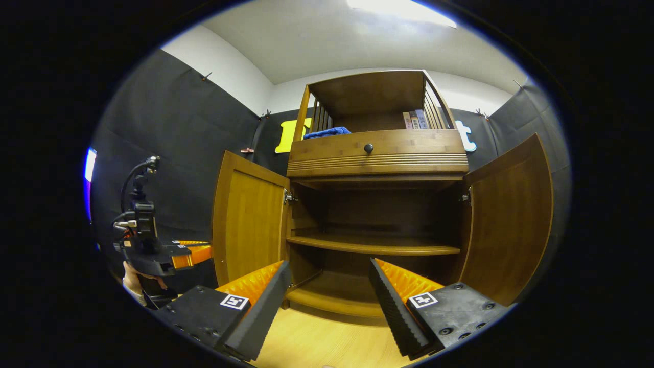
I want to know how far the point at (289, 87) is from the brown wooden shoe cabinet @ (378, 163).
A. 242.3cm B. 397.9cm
A. 242.3cm
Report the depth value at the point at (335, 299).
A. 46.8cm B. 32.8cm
A. 46.8cm
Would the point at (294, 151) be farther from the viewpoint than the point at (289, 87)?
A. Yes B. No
B. No
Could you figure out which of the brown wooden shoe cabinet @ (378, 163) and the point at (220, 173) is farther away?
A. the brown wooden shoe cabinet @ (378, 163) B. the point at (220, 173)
A. the brown wooden shoe cabinet @ (378, 163)
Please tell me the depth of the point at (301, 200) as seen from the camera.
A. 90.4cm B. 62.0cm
B. 62.0cm
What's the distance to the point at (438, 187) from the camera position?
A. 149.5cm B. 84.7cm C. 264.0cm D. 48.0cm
D. 48.0cm
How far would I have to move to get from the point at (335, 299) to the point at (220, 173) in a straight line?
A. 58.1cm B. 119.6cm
A. 58.1cm
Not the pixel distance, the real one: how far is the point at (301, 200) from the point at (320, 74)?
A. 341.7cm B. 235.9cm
B. 235.9cm
